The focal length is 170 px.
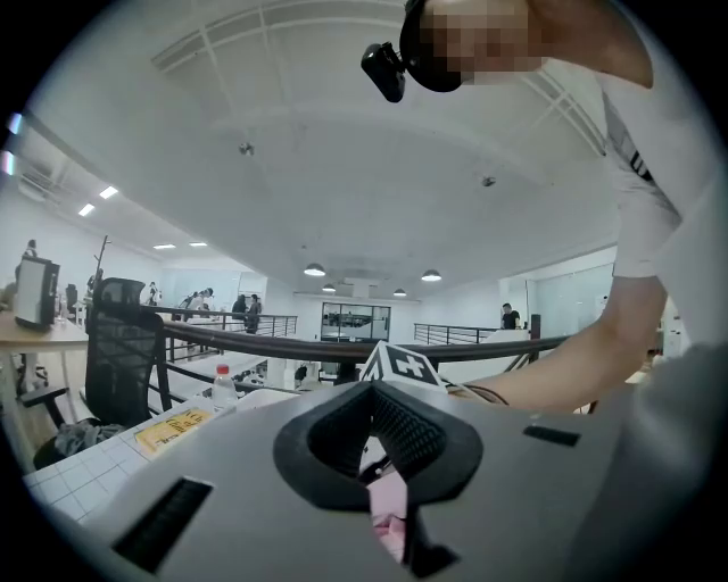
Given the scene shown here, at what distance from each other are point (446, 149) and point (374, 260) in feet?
12.986

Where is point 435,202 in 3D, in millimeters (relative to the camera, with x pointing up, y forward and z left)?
(1810, 3042, -1395)

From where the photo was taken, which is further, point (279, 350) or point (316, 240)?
point (316, 240)

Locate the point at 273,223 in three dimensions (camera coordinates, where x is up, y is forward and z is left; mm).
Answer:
(1760, 3818, 2282)

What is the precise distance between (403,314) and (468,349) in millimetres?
6737

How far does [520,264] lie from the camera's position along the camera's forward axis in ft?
9.305

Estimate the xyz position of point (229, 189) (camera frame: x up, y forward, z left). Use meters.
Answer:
(1.776, 2.190, 2.302)

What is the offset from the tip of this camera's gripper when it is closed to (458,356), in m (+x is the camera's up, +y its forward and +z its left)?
(-0.236, 0.595, -0.423)

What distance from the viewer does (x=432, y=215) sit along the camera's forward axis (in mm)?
3389

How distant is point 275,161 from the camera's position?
2.254m

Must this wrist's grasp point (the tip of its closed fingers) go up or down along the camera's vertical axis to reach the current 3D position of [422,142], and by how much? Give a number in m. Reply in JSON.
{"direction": "up", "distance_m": 2.199}

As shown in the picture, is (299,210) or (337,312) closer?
(299,210)

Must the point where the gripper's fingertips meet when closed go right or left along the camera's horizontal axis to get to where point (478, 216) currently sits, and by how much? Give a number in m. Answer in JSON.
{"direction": "right", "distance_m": 2.436}

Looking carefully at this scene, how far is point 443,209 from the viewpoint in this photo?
10.388 feet

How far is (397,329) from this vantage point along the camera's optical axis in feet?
23.727

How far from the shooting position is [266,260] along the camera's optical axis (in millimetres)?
4183

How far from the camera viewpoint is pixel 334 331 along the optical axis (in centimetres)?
711.6

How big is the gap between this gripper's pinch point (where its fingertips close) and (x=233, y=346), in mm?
744

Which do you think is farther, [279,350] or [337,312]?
[337,312]

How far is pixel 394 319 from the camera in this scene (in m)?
7.276

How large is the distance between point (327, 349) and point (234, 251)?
3525 mm

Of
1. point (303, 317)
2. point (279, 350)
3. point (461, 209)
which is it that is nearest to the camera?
point (279, 350)

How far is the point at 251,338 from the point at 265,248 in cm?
413.5

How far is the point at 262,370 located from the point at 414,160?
31.444 feet

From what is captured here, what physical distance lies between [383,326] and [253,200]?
247.97 inches

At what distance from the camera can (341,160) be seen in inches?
91.87

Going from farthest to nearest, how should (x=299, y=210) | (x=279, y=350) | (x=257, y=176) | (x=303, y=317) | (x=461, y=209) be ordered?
(x=303, y=317) → (x=299, y=210) → (x=461, y=209) → (x=257, y=176) → (x=279, y=350)
